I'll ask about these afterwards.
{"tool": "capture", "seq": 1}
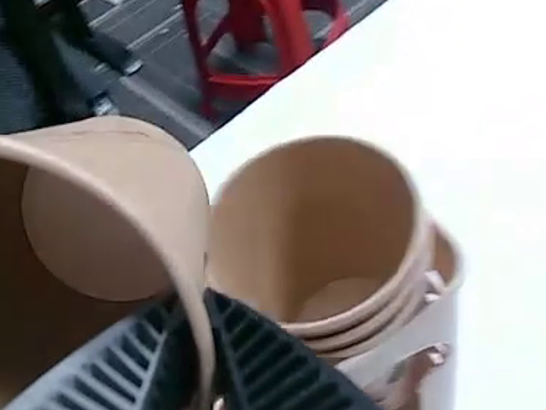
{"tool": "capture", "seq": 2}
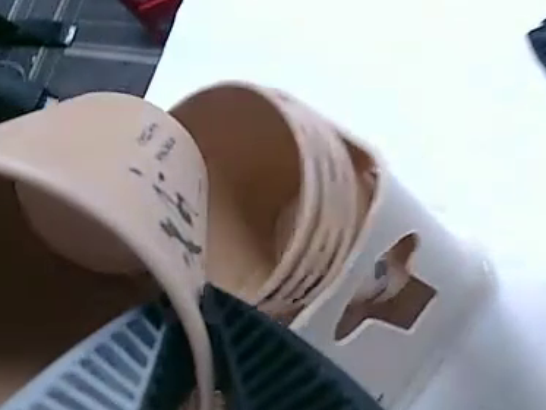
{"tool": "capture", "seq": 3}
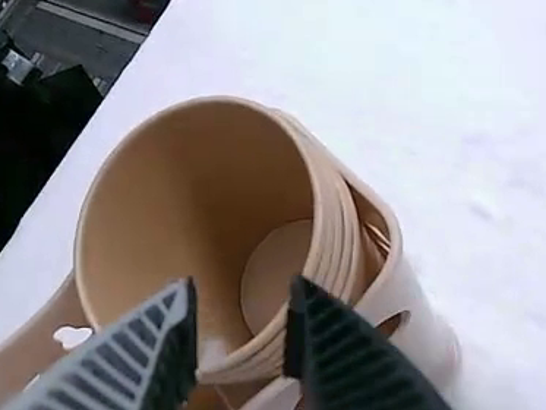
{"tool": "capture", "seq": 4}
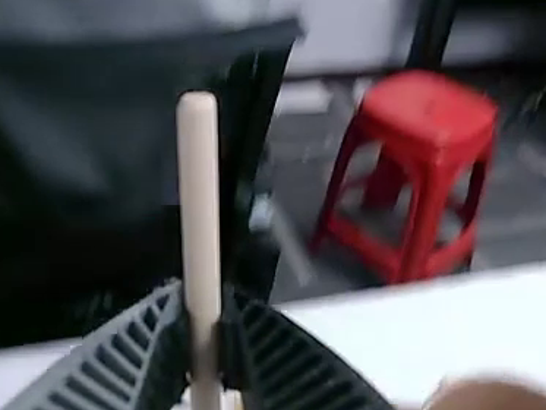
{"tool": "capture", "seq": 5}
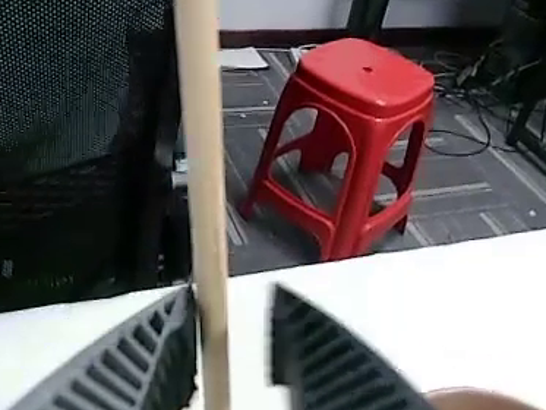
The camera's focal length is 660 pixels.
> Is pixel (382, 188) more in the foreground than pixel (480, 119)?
Yes
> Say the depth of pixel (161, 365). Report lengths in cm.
Roughly 10.2 cm.
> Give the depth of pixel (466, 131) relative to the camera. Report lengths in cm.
I'd say 203.6 cm.
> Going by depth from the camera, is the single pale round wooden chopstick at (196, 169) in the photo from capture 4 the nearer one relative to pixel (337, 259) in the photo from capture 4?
Yes
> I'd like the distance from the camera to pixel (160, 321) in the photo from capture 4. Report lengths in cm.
Pixel (160, 321) in the photo from capture 4 sits about 11.8 cm away.
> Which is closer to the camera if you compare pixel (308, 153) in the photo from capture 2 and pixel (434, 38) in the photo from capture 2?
Pixel (308, 153) in the photo from capture 2, it seems.
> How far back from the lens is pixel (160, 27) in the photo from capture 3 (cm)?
Its depth is about 41.4 cm.
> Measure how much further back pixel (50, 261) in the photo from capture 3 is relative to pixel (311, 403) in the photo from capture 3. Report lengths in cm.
Around 28.3 cm, I think.
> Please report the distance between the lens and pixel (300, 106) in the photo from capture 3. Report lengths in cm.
36.4 cm or so.
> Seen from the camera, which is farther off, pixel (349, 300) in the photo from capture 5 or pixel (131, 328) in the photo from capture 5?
Pixel (349, 300) in the photo from capture 5 lies farther out.
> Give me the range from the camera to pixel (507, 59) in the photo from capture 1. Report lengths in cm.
About 45.0 cm from the camera.
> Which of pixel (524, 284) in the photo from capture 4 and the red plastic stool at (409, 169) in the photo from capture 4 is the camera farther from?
The red plastic stool at (409, 169) in the photo from capture 4.
